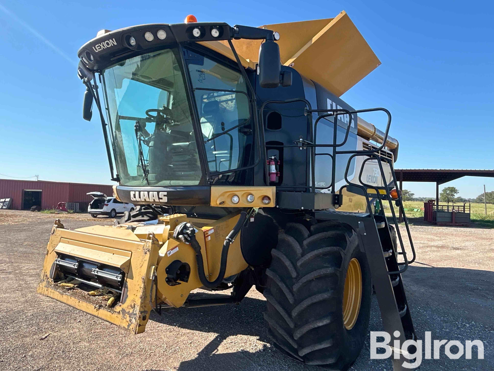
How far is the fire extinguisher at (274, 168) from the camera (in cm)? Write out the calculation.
Endpoints: (272, 155), (275, 182)
Real span ≈ 29.0 cm
Span in the image = √((275 − 272)² + (182 − 155)²) = 27 px
Focal length ≈ 330 px
Distance from the camera = focal length × real span ÷ span in the image = 330 × 29.0 ÷ 27 = 354.4 cm
